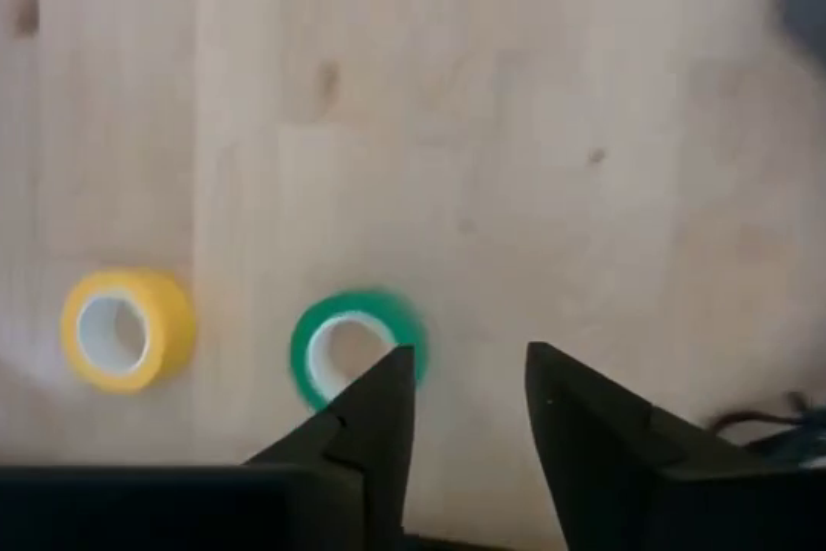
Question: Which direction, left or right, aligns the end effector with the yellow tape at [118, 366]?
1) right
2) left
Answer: 2

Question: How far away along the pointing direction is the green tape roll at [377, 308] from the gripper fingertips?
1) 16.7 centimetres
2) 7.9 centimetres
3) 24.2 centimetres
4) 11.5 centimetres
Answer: 4

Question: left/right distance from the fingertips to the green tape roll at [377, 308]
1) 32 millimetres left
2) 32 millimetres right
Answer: 1

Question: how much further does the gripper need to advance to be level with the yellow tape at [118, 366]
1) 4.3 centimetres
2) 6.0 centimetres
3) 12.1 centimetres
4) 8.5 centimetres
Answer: 3

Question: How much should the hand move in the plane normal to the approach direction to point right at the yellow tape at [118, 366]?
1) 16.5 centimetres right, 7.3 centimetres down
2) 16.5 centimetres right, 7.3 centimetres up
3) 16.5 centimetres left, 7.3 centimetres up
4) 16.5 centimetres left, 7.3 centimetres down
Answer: 4

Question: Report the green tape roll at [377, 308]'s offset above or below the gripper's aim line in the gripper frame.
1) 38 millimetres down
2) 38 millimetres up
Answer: 1

